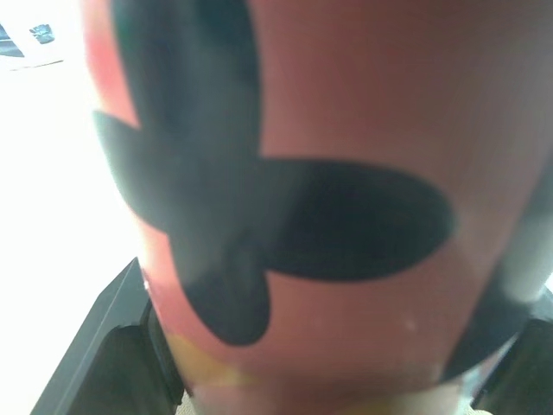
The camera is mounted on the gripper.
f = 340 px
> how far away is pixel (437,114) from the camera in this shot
5.0 centimetres
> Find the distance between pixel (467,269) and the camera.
6.4 centimetres
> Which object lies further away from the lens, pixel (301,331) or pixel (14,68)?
pixel (14,68)
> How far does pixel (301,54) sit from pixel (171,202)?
3.5 centimetres
